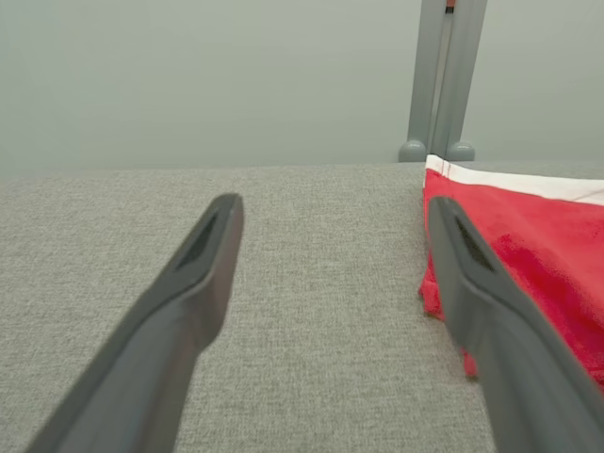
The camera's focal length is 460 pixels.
Estimate depth: the point at (x=475, y=101). (Unit: centimeters) Round it. Format: JSON
Answer:
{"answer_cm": 60}
What's the camera depth reading for the point at (x=389, y=55)? (Unit: centimeters) Round it. Format: JSON
Answer:
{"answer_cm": 57}
What's the camera's distance to the point at (x=327, y=234)? (Unit: centimeters) Round it. Format: JSON
Answer:
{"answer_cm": 27}
Q: distance between the point at (x=334, y=427) and the point at (x=389, y=55)? (Unit: centimeters) Round it. Format: JSON
Answer:
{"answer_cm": 51}
Camera-to-point at (x=334, y=427) range? (Unit: centimeters) Round it. Format: JSON
Answer:
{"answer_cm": 17}
How far is the point at (x=595, y=201) from me, looking through this camera? (Unit: centimeters) Round it. Format: JSON
Answer:
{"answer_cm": 27}
Less than 120cm from the camera: is that where the point at (x=593, y=74) is? Format: JSON
Answer:
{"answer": true}
